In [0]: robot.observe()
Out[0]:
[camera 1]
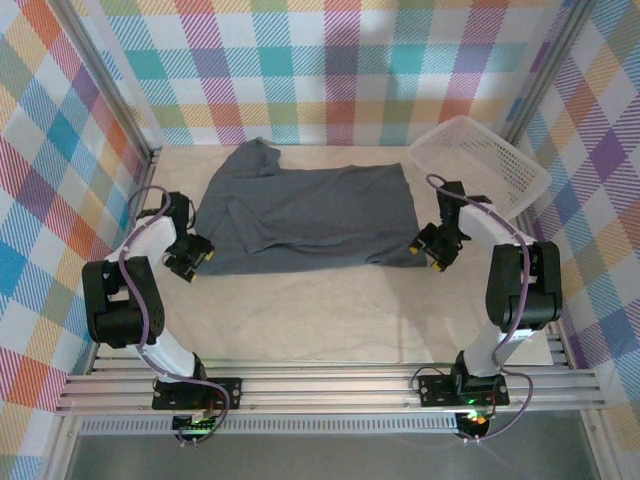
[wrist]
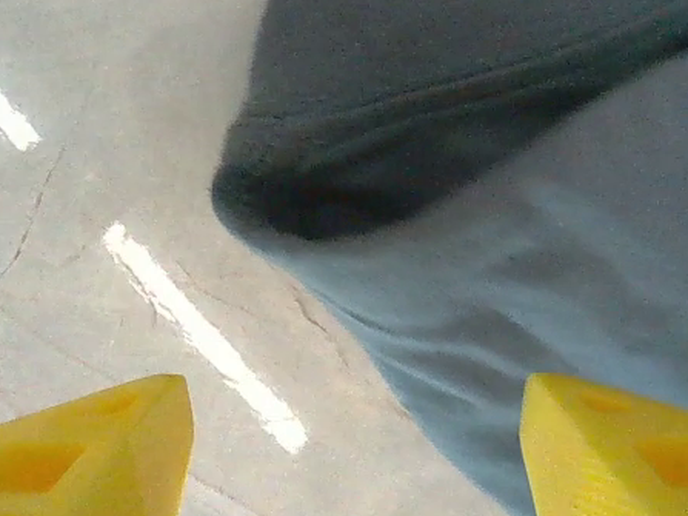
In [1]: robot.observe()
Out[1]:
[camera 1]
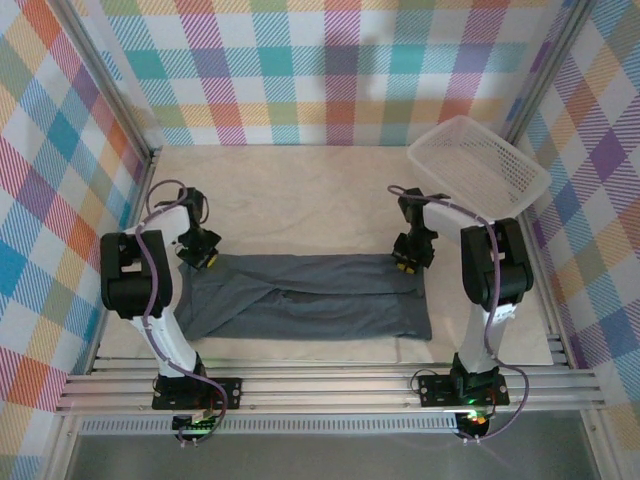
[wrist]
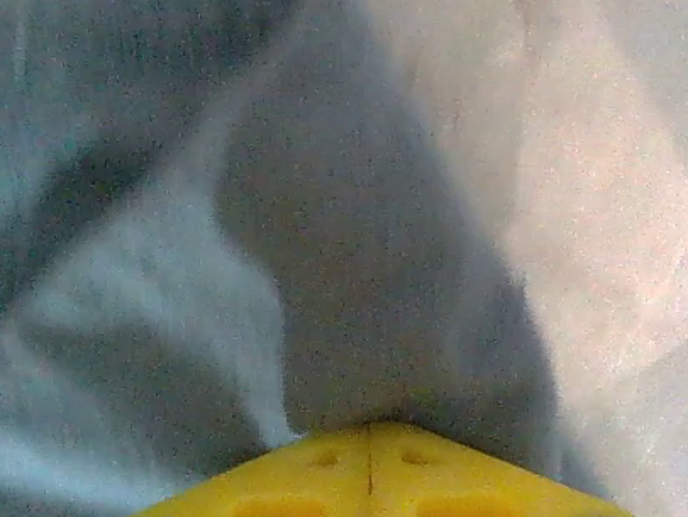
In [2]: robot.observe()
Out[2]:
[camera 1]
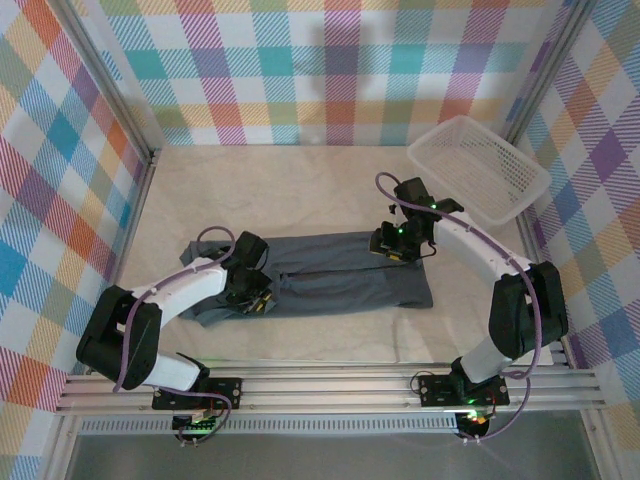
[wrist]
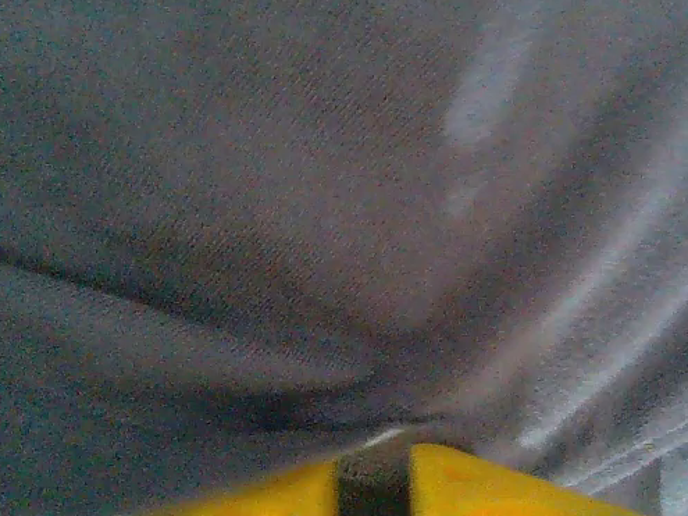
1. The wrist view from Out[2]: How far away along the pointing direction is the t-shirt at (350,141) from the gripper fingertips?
The t-shirt at (350,141): 1.3 cm.
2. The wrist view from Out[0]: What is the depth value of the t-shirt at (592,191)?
Roughly 12.4 cm from the viewpoint.
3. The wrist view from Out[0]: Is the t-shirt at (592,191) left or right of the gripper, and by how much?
Best guess: 4.9 cm to the right.
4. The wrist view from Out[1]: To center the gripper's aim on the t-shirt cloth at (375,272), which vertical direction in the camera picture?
Up, toward the t-shirt cloth at (375,272).
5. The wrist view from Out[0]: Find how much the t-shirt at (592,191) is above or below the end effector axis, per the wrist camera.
It's 1.5 cm up.
